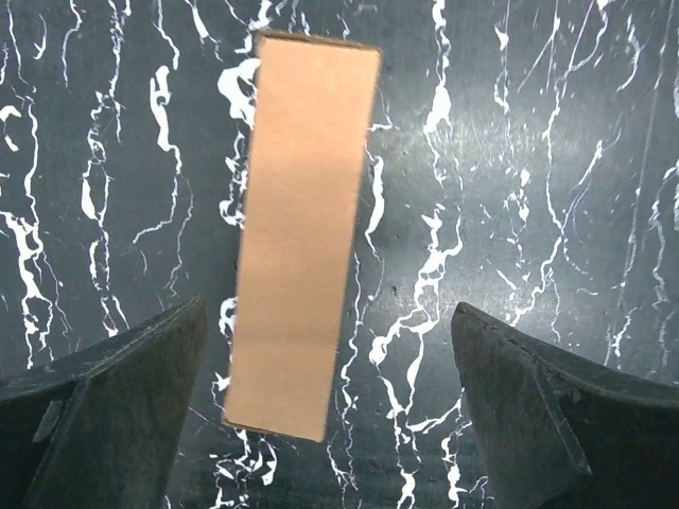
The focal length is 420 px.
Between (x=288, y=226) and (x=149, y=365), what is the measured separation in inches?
3.60

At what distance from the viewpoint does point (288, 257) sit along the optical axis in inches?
7.23

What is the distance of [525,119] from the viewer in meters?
0.252

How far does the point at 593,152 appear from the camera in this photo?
9.93 inches

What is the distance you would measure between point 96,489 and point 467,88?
260 millimetres

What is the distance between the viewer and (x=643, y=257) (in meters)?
0.261

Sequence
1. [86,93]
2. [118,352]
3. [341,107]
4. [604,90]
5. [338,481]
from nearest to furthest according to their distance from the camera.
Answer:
[118,352] → [341,107] → [604,90] → [86,93] → [338,481]

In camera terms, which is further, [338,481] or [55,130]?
[338,481]

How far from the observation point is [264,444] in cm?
31.0

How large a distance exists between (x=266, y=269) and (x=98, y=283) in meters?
0.178

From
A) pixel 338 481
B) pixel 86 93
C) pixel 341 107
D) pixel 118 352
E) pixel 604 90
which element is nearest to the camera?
pixel 118 352

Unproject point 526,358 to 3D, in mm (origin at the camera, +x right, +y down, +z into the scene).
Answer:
(43, 22, 91)

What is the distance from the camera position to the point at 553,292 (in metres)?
0.270

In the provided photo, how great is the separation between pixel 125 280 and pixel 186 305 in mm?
189

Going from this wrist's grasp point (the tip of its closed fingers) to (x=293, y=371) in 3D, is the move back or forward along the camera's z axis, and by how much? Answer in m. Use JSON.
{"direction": "forward", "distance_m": 0.044}

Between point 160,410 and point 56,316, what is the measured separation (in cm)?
25.1

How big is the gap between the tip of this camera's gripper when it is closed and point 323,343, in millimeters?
45

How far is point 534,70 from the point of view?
0.247 m

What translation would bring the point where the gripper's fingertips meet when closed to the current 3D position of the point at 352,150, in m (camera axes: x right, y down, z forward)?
(0.010, -0.063, 0.022)

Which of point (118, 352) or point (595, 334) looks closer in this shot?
point (118, 352)

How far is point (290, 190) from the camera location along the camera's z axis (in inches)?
6.98

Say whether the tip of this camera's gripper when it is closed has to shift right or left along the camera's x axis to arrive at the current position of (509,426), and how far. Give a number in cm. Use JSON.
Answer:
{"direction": "right", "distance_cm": 4.5}

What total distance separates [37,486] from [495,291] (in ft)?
0.849

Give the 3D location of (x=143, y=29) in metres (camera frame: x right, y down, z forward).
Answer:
(-0.120, -0.145, 0.261)

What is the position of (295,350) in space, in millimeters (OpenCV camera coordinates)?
(-17, 43, 191)

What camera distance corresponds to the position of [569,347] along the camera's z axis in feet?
0.905

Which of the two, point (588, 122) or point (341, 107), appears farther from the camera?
point (588, 122)
